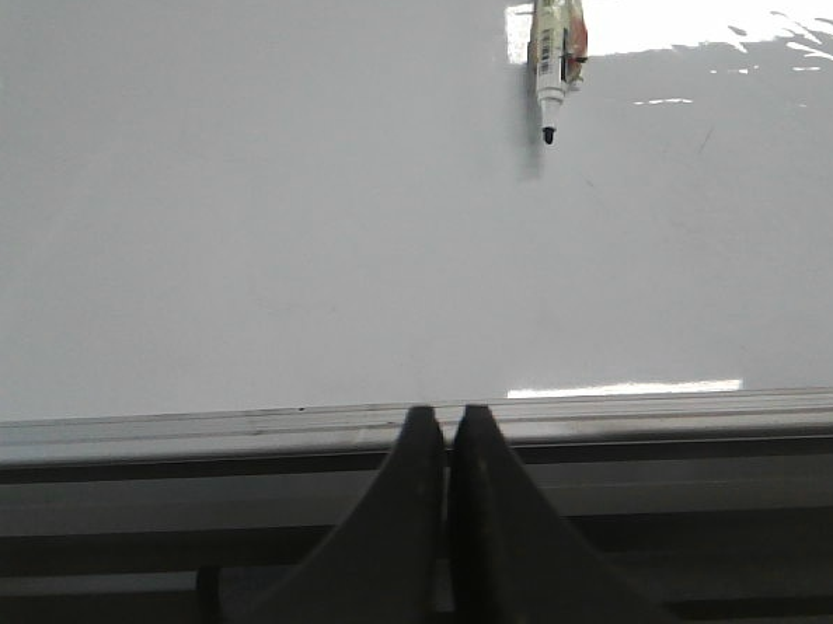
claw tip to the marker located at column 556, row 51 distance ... 264 millimeters
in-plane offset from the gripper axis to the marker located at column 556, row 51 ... right 56 millimeters, then up 48 millimeters
